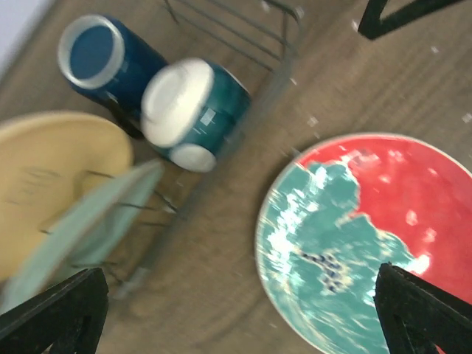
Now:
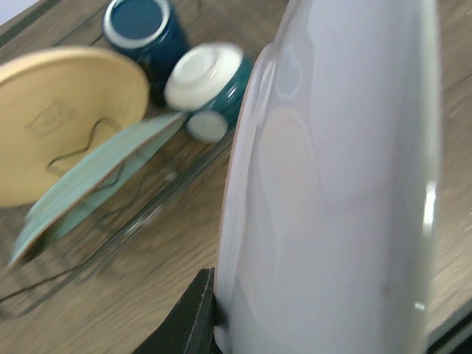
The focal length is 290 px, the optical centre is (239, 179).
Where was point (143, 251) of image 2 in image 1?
[157, 290]
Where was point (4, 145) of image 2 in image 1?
out of view
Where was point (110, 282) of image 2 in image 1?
[132, 326]
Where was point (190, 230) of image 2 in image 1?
[199, 262]
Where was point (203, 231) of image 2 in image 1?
[212, 262]
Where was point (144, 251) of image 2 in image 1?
[158, 291]
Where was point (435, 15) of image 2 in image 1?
out of view
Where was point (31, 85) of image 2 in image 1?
out of view
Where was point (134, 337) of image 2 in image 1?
out of view
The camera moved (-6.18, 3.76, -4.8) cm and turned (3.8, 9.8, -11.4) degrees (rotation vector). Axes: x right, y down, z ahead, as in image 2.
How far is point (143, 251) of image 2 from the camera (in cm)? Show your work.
Same point in image 1: (157, 290)
Lens distortion: small
Corrected for the turn = (157, 290) rotated by (-3.8, -9.8, 11.4) degrees = (72, 296)
Disparity in x = 72 - 143 = -71 px
Pixels from centre = 72 - 239 = -167 px
Depth = (focal length * move right - pixels from centre * move ahead) / disparity = (290 * (-6.18) - (-167) * (-4.8)) / (-71) = (-1792.2 - 801.6) / (-71) = -2593.8 / (-71) = 36.5 cm
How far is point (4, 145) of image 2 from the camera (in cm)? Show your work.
Same point in image 1: out of view, so can't triangulate
Estimated depth ~ 24.7 cm
